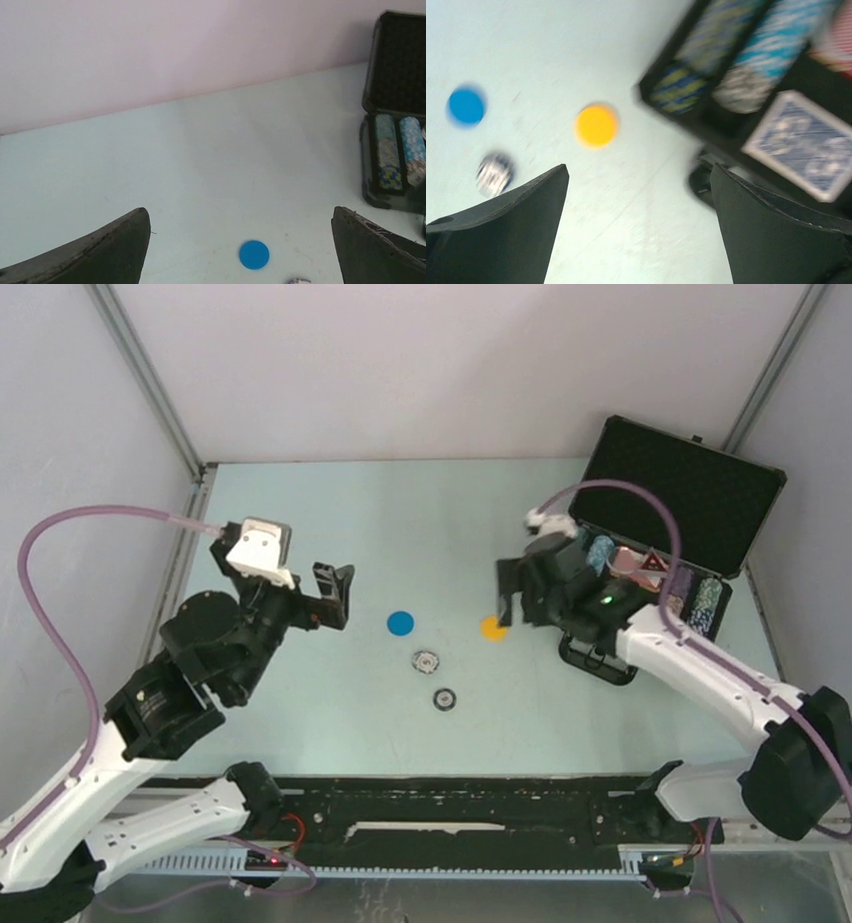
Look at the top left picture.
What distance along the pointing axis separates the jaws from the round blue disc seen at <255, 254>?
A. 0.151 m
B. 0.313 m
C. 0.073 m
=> A
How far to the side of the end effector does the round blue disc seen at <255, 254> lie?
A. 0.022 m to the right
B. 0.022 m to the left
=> A
